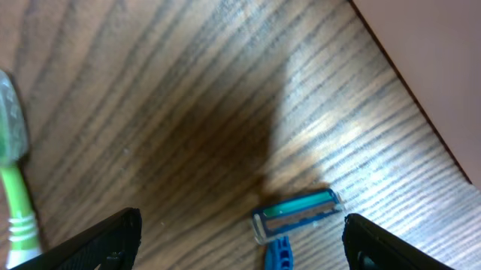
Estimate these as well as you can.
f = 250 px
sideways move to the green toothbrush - 9.1 cm to the left
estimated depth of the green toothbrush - 10.3 cm
